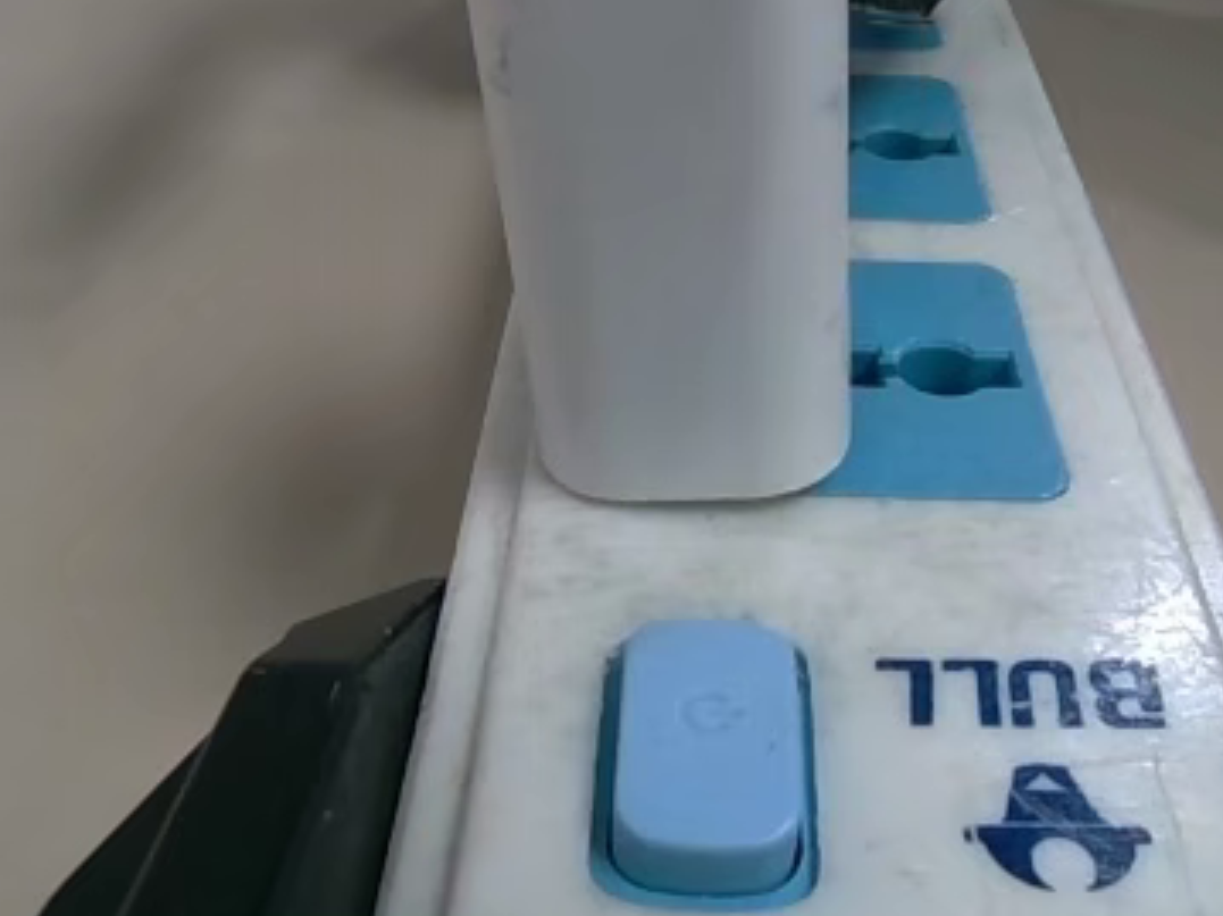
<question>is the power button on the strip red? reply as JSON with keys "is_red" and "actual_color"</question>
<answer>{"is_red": false, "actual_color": "light blue"}</answer>
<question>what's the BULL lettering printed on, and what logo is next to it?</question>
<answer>It's printed on the white surface of the power strip, next to a dark blue bull's head logo.</answer>
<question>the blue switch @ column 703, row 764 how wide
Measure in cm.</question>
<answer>1.2 cm.</answer>
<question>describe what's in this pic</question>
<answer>A close-up of a scuffed white BULL power strip with blue sockets and a rocker switch, a plain white block-shaped object over part of the sockets, and a black gripper-like part at the lower left.</answer>
